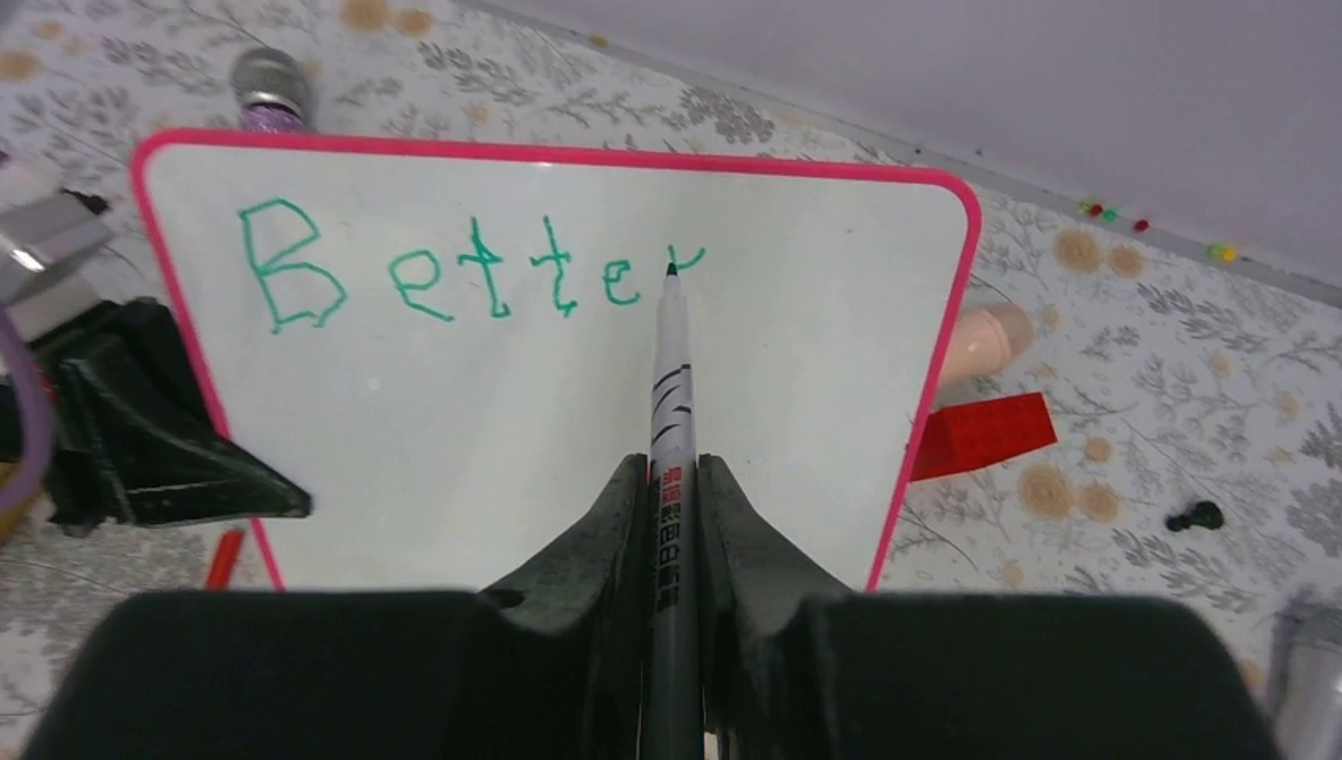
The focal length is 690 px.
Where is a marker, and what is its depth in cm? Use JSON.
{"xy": [673, 724], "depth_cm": 9.1}
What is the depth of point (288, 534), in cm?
37.3
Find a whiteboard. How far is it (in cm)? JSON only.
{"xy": [426, 372], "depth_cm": 32.1}
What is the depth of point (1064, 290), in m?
0.536
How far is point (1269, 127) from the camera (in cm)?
45.6
